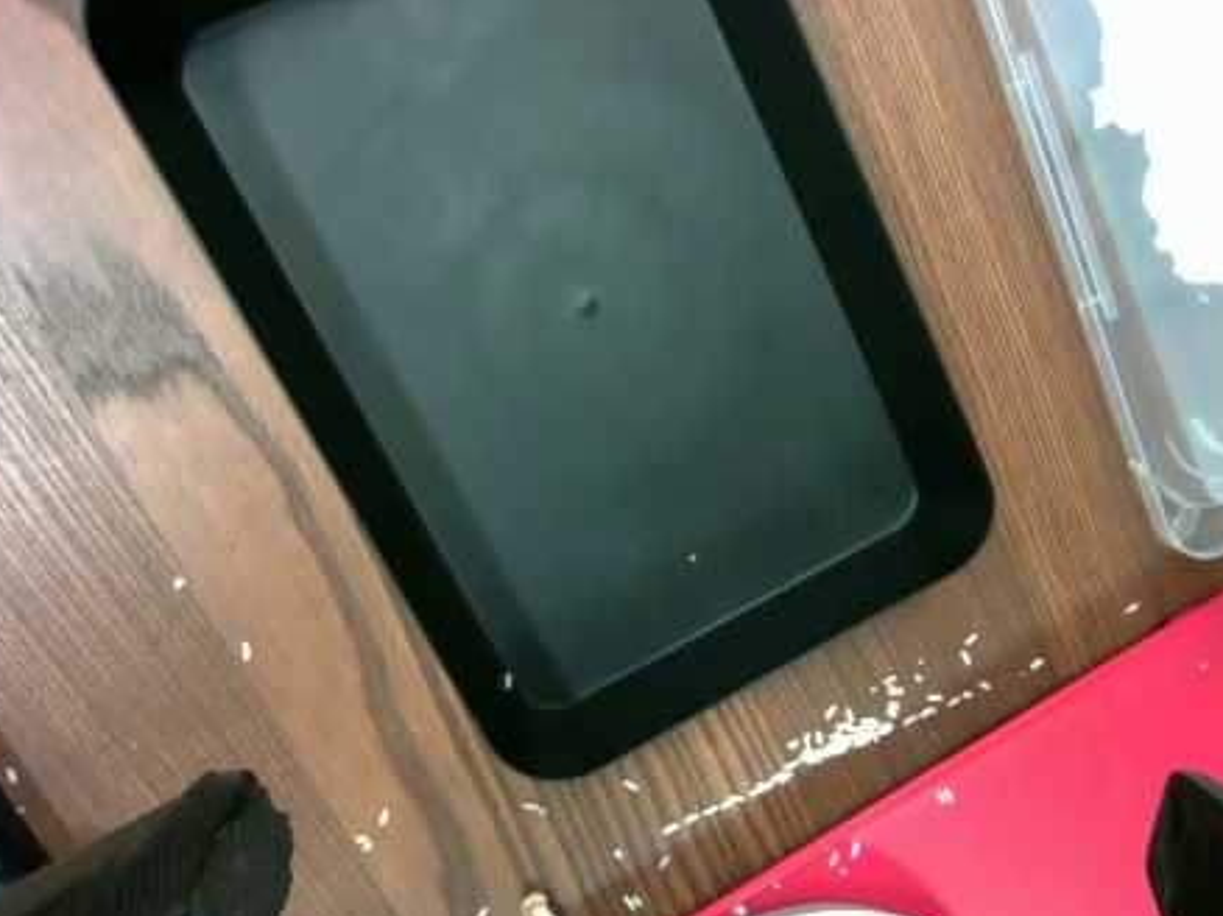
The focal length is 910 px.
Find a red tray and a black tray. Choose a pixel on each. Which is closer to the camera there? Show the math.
Red tray: pixel (1001, 847), depth ≈ 37.3 cm
Black tray: pixel (523, 188), depth ≈ 30.2 cm
Comparison: 30.2 < 37.3
Answer: black tray
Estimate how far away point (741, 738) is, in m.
0.345
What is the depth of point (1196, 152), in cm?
29.4
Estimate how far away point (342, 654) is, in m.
0.310
